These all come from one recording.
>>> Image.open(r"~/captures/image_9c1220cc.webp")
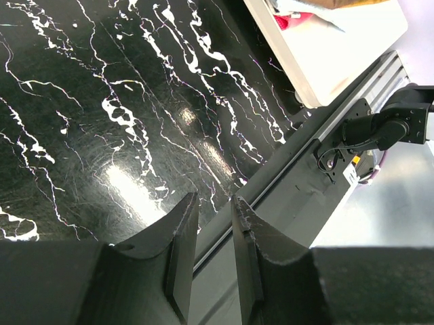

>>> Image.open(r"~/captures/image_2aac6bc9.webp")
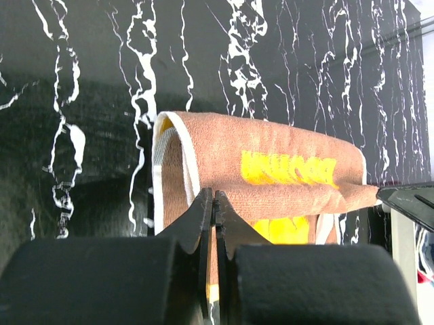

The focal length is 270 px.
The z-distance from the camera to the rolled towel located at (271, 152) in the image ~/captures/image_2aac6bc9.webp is 221 millimetres.
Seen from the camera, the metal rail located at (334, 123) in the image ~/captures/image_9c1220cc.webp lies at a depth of 501 millimetres.
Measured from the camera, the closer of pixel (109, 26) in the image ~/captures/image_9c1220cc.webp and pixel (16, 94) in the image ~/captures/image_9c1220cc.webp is pixel (16, 94) in the image ~/captures/image_9c1220cc.webp.
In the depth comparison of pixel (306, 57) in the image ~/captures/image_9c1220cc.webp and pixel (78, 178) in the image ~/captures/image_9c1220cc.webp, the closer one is pixel (78, 178) in the image ~/captures/image_9c1220cc.webp.
